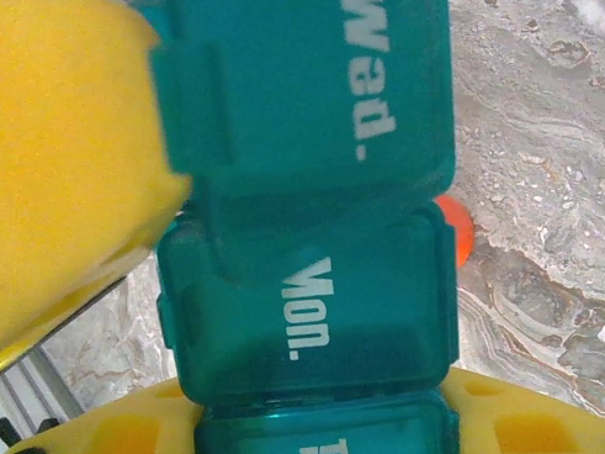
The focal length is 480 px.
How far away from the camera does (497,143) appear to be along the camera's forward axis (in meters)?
0.28

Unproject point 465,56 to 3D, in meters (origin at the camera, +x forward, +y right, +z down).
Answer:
(0.307, 0.107, -0.112)

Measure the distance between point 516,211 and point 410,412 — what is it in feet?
0.77

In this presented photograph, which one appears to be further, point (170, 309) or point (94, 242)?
point (170, 309)

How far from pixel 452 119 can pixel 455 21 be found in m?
0.29

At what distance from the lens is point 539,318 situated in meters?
0.26

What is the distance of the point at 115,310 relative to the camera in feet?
1.52

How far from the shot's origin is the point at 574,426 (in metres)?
0.07

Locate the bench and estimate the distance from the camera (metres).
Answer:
[593, 162], 0.254 metres

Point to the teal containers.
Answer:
(309, 310)

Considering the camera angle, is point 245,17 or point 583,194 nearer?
point 245,17

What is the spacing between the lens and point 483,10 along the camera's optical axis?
0.30 m

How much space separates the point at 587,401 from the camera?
0.783ft

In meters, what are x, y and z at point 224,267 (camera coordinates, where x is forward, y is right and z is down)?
(0.065, -0.010, 0.005)

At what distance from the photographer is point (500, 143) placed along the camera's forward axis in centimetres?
28.4

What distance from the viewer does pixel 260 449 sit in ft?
0.23

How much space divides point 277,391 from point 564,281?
233 millimetres

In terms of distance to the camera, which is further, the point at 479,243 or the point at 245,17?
the point at 479,243
